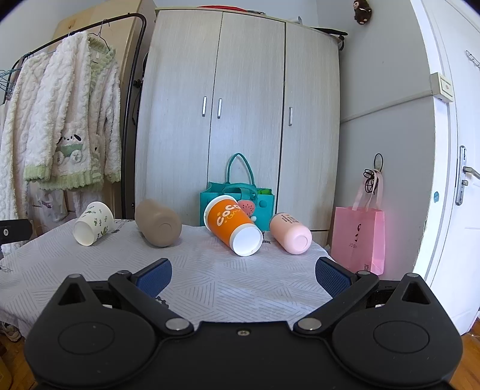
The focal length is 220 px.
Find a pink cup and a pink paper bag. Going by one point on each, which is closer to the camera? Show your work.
Pink cup: at (290, 233), depth ≈ 40.9 cm
Pink paper bag: at (358, 240), depth ≈ 84.5 cm
Compare the depths: 40.9 < 84.5
Closer to the camera: pink cup
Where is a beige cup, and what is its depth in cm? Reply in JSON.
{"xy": [157, 222], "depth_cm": 37.4}
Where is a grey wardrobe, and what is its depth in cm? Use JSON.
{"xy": [240, 105], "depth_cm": 100.5}
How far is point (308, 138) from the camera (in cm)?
110.4
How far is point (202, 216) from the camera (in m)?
0.896
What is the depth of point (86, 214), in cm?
35.2
